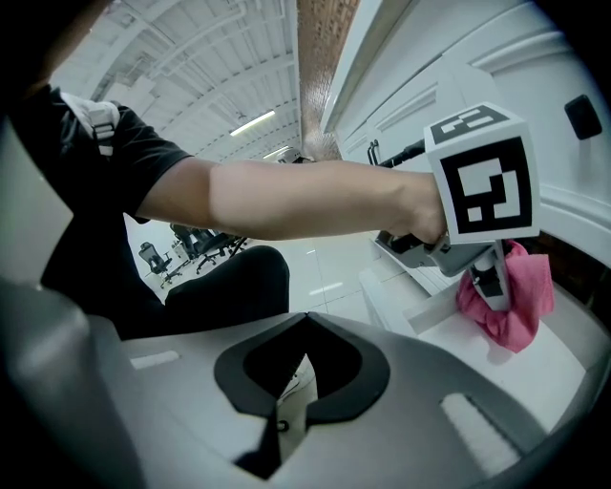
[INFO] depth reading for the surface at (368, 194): 10.5cm
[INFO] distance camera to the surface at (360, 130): 38.0cm
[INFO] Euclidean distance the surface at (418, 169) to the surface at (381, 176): 23.5cm
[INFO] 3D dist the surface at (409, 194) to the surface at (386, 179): 2.1cm
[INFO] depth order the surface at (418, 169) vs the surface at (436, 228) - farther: the surface at (418, 169)
